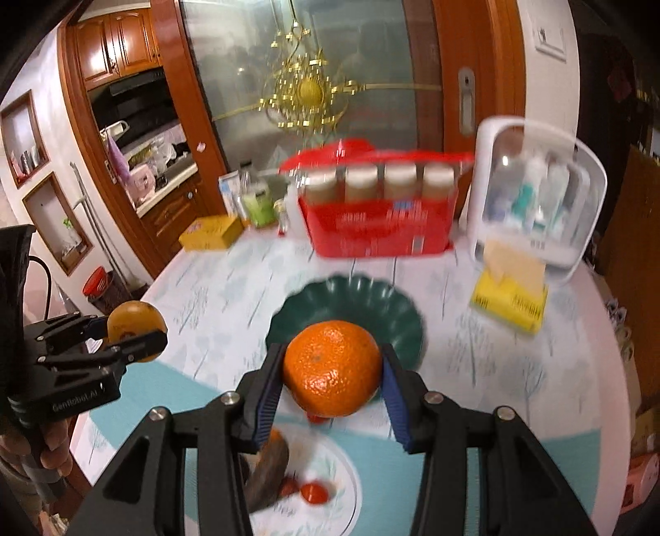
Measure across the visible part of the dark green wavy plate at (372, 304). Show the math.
True size ≈ 23.6 cm
Edge pixels: (282, 305), (423, 328)
Size in the image = √((423 − 282)² + (328 − 305)²) = 143 px
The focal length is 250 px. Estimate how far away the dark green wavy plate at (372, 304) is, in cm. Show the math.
Depth = focal length × true size / size in the image = 250 × 23.6 / 143 = 41.3 cm
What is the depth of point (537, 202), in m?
0.332
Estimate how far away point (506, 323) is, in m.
0.347
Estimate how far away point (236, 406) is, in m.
0.073
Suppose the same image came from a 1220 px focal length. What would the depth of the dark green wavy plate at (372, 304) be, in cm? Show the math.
Depth = focal length × true size / size in the image = 1220 × 23.6 / 143 = 201.3 cm
